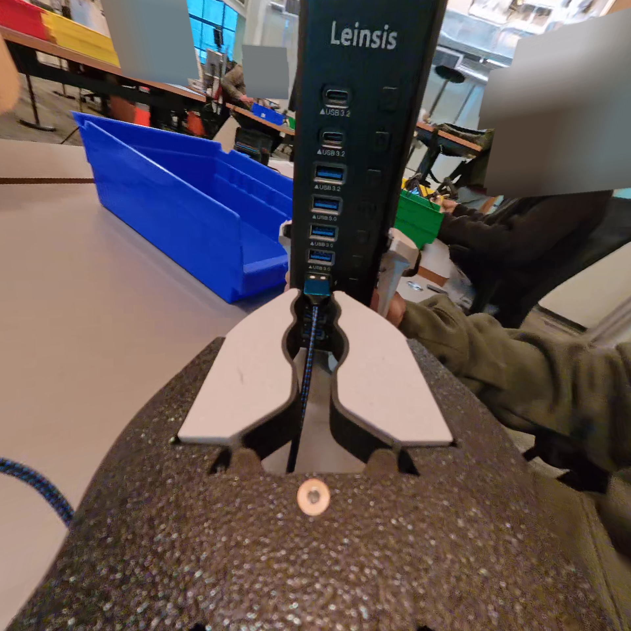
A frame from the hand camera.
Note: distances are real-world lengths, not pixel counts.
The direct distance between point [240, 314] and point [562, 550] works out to 32.3cm.
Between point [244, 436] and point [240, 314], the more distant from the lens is point [240, 314].
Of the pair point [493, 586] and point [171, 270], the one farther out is point [171, 270].
